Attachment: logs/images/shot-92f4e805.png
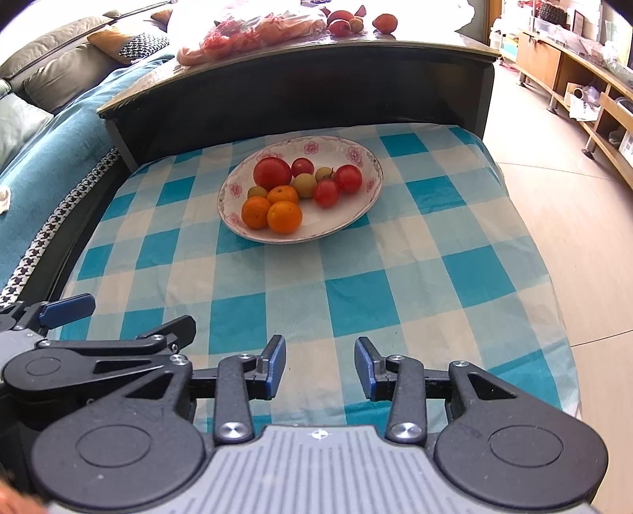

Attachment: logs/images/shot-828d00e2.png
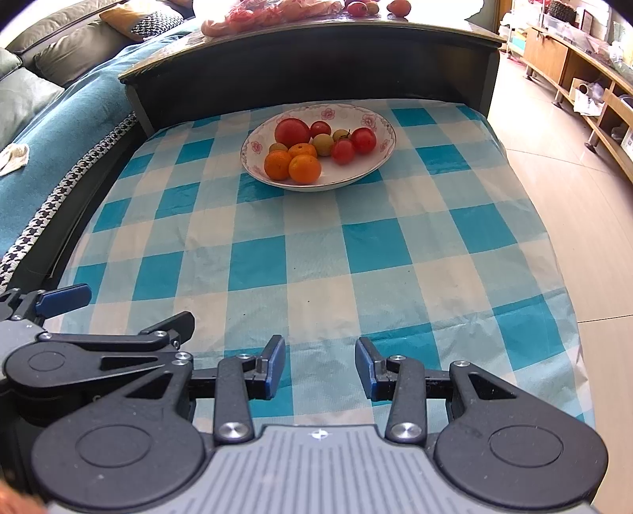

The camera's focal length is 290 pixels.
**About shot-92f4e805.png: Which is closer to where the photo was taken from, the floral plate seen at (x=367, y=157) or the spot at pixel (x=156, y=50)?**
Between the floral plate seen at (x=367, y=157) and the spot at pixel (x=156, y=50), the one more in the foreground is the floral plate seen at (x=367, y=157).

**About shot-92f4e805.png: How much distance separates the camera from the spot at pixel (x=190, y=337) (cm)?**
The spot at pixel (x=190, y=337) is at a depth of 17.2cm.

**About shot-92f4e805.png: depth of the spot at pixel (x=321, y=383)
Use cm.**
The distance from the camera to the spot at pixel (x=321, y=383) is 21.5cm.

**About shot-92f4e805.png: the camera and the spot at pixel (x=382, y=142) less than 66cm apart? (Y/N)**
Y

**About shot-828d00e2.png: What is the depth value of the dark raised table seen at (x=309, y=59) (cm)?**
In camera coordinates, the dark raised table seen at (x=309, y=59) has a depth of 36.0cm.

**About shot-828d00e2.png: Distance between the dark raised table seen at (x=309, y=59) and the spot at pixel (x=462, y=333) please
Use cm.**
The actual distance between the dark raised table seen at (x=309, y=59) and the spot at pixel (x=462, y=333) is close to 42.2cm.

